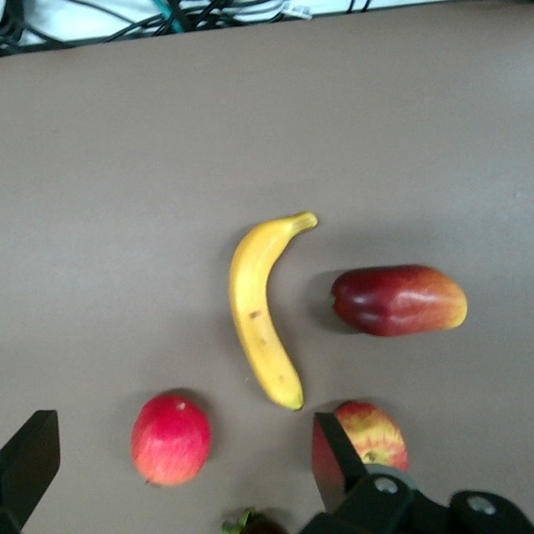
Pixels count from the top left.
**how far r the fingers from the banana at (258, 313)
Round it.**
24 centimetres

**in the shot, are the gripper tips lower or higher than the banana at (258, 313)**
lower

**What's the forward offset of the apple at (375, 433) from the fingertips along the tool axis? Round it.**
20 centimetres

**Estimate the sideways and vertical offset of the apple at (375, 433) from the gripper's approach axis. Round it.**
right 15 centimetres, then down 10 centimetres

